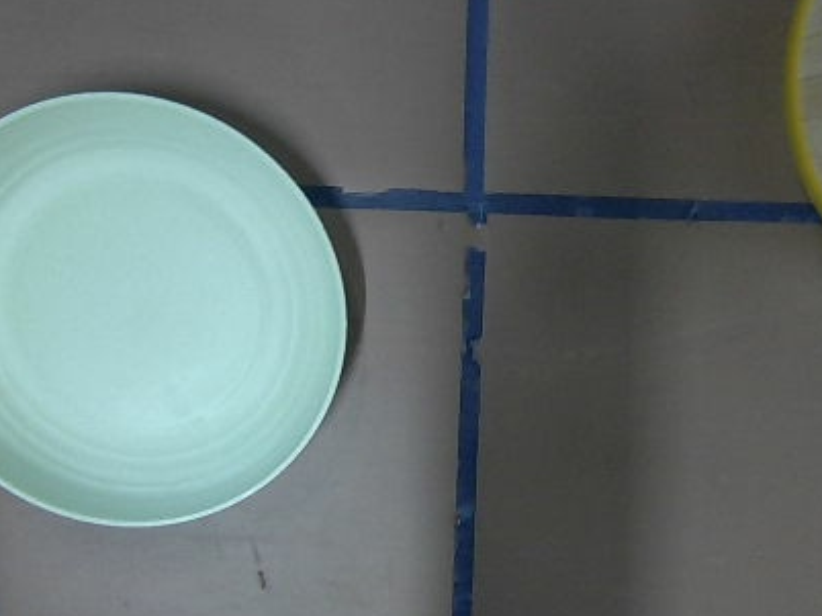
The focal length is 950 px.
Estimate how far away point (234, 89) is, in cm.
44.0
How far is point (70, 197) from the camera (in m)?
0.439
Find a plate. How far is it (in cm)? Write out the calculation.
Position in the image: (119, 293)
Edges: (121, 95), (121, 524)
Size in pixels = 524 - 95 = 429 px
Real size ~ 20.0 cm
Distance = focal length * real size / size in pixels = 950 * 20.0 / 429 = 44.3 cm
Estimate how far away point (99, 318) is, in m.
0.451
